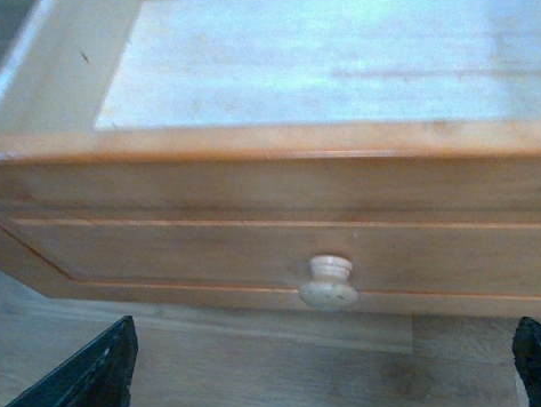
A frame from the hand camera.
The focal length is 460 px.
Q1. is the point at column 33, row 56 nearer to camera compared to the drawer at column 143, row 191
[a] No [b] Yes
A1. [a]

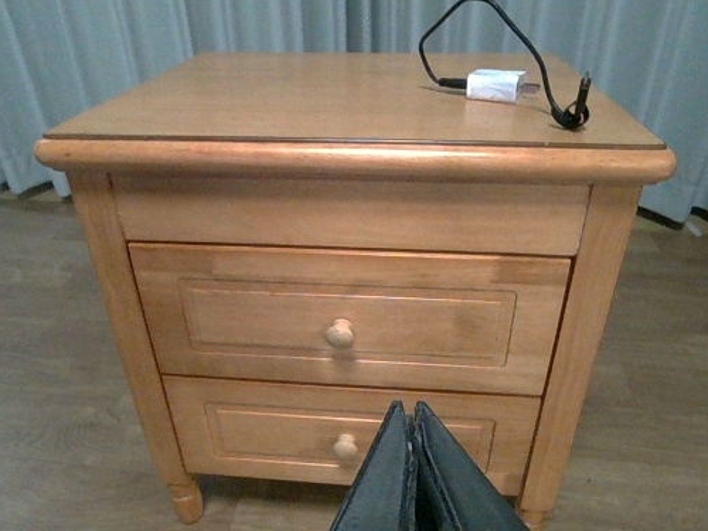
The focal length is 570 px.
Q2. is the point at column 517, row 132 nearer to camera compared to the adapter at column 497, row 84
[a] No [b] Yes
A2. [b]

